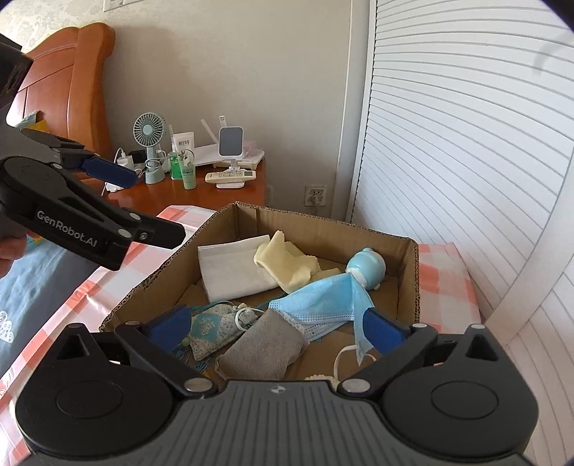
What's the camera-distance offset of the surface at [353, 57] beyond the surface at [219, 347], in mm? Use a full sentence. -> The distance from the camera to the surface at [353, 57] exceeds that to the surface at [219, 347] by 454 mm.
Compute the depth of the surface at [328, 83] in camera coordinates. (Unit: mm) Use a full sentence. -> From the lens, the surface at [328, 83] is about 775 mm away.
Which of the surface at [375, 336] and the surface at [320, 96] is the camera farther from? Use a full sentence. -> In this photo, of the surface at [375, 336] and the surface at [320, 96], the more distant one is the surface at [320, 96].
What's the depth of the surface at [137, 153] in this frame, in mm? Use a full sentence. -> Relative to the camera, the surface at [137, 153] sits at a depth of 767 mm.
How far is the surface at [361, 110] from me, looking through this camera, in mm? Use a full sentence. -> In this image, the depth of the surface at [361, 110] is roughly 812 mm.
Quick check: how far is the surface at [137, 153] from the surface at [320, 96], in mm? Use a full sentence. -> As the crow flies, the surface at [137, 153] to the surface at [320, 96] is 650 mm.
